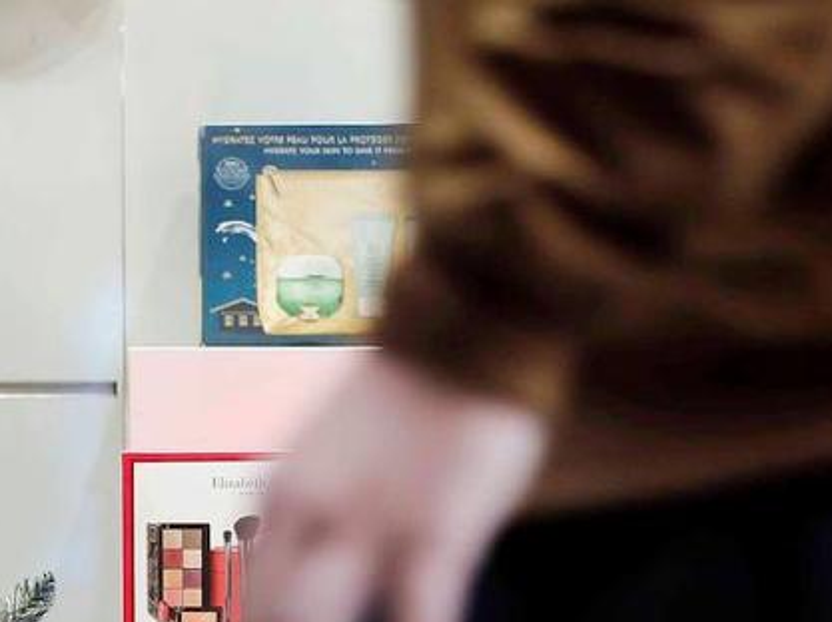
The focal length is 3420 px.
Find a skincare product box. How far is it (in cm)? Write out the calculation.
Position in the image: (300, 230)
Endpoints: (248, 343), (346, 126)
Apparent size = √((346 - 248)² + (343 - 126)²) = 238 px
Actual size ≈ 16.8 cm
Distance = focal length · actual size / apparent size = 3420 · 16.8 / 238 = 241.4 cm
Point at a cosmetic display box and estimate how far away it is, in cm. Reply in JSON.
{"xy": [200, 603], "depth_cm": 252.3}
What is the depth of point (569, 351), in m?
1.091
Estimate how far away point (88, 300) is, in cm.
252.2
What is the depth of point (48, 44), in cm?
252.0
